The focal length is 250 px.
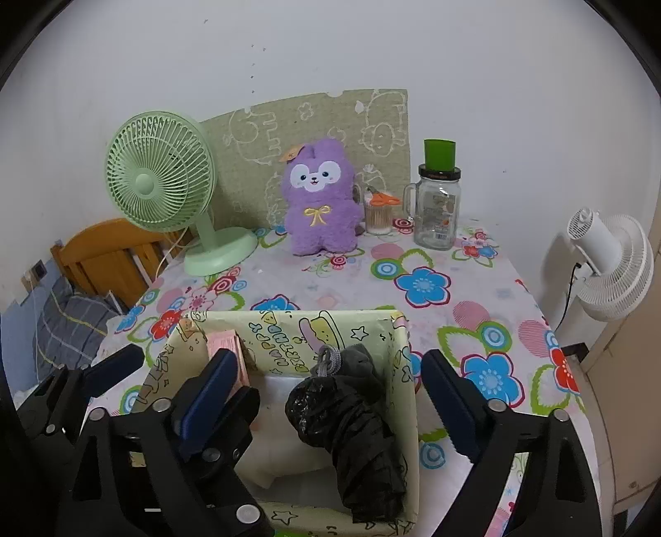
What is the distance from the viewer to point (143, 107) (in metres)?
0.389

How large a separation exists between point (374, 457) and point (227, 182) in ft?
1.937

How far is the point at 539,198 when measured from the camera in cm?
44.5

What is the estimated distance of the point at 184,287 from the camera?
1.416 feet

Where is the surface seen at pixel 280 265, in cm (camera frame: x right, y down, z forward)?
(-8.5, -3.1, 44.4)

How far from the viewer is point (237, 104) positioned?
41.3cm

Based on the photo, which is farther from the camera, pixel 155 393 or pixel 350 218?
pixel 350 218

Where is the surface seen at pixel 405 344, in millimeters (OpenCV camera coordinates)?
(51, 41, 162)

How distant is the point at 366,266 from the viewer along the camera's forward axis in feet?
1.339

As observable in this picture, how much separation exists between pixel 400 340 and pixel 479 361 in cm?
14.7

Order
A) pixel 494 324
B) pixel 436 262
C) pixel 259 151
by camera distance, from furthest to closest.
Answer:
pixel 259 151 > pixel 436 262 > pixel 494 324

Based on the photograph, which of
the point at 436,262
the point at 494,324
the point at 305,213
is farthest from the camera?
the point at 305,213

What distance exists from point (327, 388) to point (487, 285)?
0.306 meters

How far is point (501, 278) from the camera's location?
33.9 centimetres

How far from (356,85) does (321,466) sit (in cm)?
56.7

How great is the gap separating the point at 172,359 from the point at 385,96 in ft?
1.749

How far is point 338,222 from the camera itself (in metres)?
0.423

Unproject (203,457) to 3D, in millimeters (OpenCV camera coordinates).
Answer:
(-43, 60, 65)

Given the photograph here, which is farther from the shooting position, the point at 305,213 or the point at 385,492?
the point at 305,213

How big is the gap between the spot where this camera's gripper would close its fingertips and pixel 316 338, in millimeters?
77

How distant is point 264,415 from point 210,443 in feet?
0.466

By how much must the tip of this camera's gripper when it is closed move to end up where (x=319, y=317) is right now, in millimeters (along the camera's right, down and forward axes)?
(-8, -10, 66)

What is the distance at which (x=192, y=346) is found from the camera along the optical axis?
21.1cm

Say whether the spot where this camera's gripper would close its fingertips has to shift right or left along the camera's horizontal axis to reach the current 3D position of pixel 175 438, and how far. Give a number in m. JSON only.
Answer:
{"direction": "left", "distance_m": 0.050}

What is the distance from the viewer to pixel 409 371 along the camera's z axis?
0.145m

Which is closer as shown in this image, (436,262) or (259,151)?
(436,262)

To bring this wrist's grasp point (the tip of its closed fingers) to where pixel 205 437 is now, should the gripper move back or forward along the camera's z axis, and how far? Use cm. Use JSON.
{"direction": "back", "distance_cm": 5.8}
